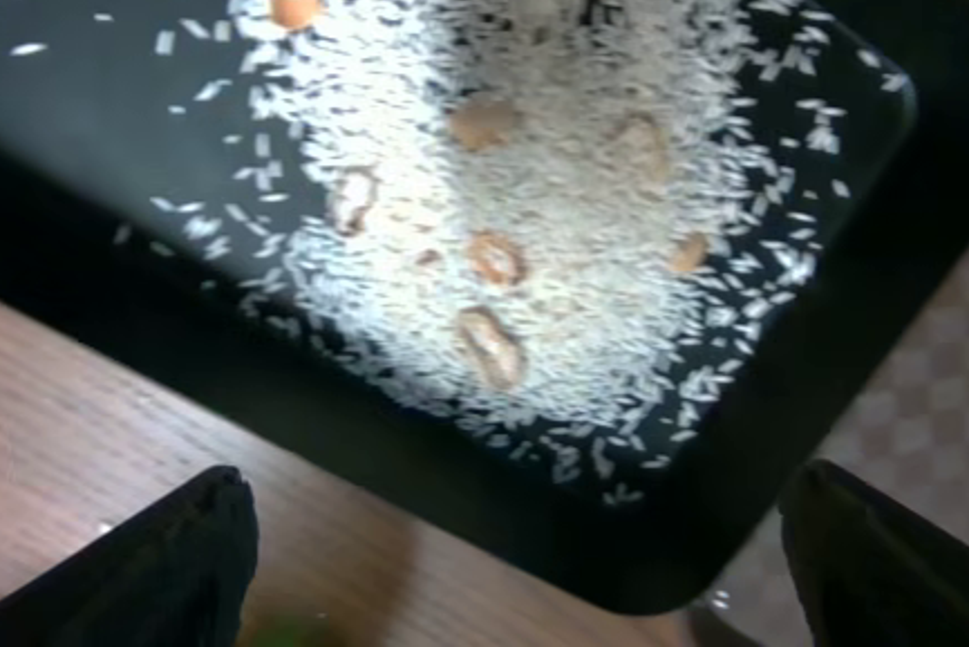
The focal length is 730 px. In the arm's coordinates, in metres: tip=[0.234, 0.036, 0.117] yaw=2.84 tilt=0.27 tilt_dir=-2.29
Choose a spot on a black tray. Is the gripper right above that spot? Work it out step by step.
Black tray: pixel (634, 558)
Spot straight below the gripper: (463, 273)
Error right in the image ~ 0.051 m
Error up in the image ~ -0.088 m
Image right, in the arm's axes = (cos(yaw), sin(yaw)) = (cos(2.84), sin(2.84)) = (-0.955, 0.297)
Image up, in the arm's axes = (-sin(yaw), cos(yaw)) = (-0.297, -0.955)
Move = error right * image right + error up * image up = 0.051 * (-0.955, 0.297) + (-0.088) * (-0.297, -0.955) = (-0.023, 0.099) m
Goal = tip + move = (0.234, 0.036) + (-0.023, 0.099) = (0.211, 0.135) m
Distance to move = sqrt((-0.023)**2 + 0.099**2) = 0.102 m
Lined up (within 0.02 m)? 0.102 >= 0.02, so no
